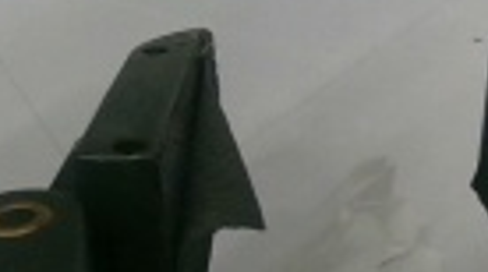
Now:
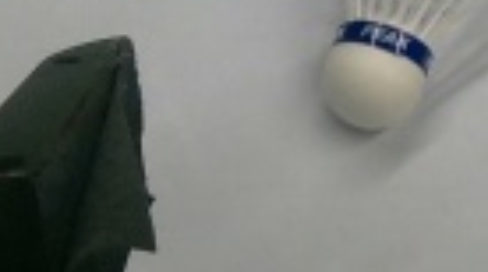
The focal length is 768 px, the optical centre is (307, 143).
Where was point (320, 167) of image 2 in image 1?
out of view
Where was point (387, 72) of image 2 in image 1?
out of view
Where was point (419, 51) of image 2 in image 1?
out of view
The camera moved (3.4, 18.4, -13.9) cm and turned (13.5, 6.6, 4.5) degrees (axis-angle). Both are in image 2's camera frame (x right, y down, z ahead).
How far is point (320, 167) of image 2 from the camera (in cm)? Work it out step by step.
Same point in image 1: out of view, so can't triangulate
Depth by eye ≈ 19.8 cm
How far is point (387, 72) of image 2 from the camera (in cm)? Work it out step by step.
Same point in image 1: out of view, so can't triangulate
Depth by eye ≈ 18.4 cm
